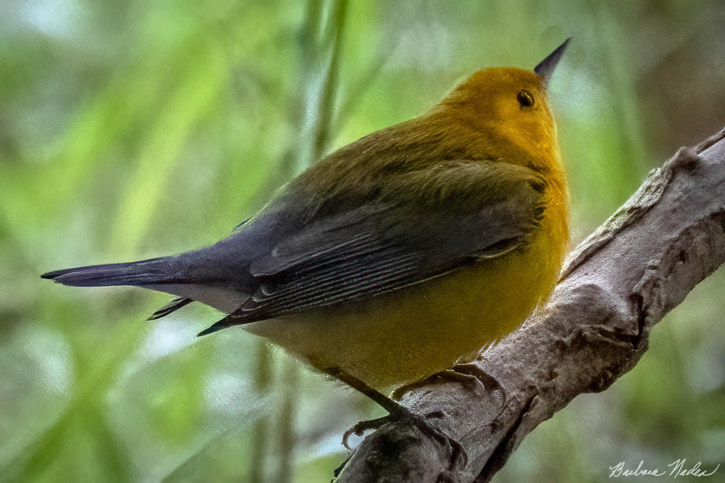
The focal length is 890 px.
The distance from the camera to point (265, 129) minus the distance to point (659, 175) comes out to -3.4 centimetres.
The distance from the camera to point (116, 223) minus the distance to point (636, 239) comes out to -3.9 centimetres.
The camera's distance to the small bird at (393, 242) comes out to 18.0 centimetres.
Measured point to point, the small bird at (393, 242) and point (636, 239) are 8.5 centimetres apart.
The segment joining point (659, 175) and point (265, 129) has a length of 10.7 centimetres.
